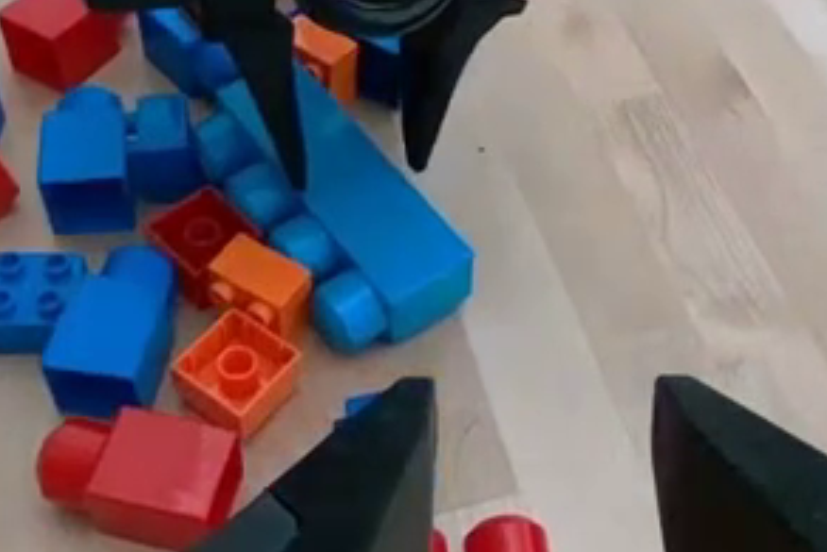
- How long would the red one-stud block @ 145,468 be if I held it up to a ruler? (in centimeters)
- 6.1 centimeters
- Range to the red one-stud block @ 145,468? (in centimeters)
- 27.8 centimeters
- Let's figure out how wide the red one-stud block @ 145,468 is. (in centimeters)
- 3.9 centimeters
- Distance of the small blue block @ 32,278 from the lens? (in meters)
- 0.327 meters
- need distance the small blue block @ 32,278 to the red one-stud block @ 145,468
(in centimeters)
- 9.4 centimeters
